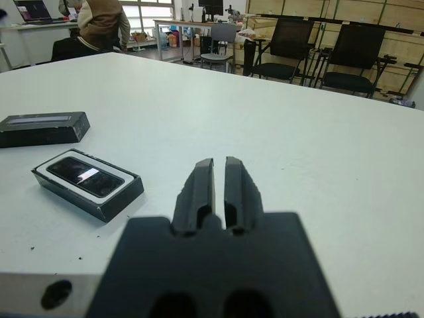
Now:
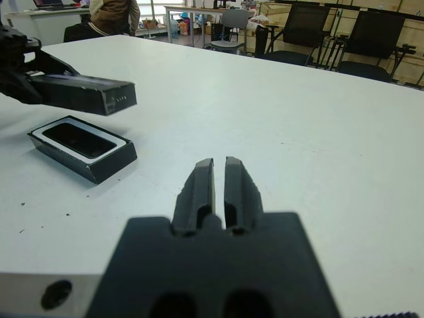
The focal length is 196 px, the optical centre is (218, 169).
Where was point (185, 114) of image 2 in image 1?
[185, 141]
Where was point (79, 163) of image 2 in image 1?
[90, 204]
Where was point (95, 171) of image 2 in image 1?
[105, 209]
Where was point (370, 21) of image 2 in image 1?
[352, 34]
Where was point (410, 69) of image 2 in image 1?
[392, 78]
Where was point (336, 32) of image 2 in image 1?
[321, 44]
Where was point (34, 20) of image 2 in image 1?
[22, 35]
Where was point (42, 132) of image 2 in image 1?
[46, 168]
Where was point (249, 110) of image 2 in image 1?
[246, 134]
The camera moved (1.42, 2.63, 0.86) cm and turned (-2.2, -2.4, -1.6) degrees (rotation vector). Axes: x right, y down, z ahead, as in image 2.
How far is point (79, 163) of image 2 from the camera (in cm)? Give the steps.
Same point in image 1: (90, 204)
Lens distortion: small
Without the rotation = (90, 204) rotated by (2.2, 2.4, 1.6) degrees = (101, 192)
Parallax in y = 192 - 163 = 29 px
Pixels from centre = 192 - 169 = 23 px
Depth = (focal length · move down - pixels from centre · move ahead) / parallax = (196 · 2.63 - 23 · 0.86) / 29 = (515.48 - 19.78) / 29 = 495.7 / 29 = 17.1 cm
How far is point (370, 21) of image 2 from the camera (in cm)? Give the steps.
Same point in image 1: (352, 34)
Lens distortion: too large to triangulate
Depth ≈ 214.0 cm
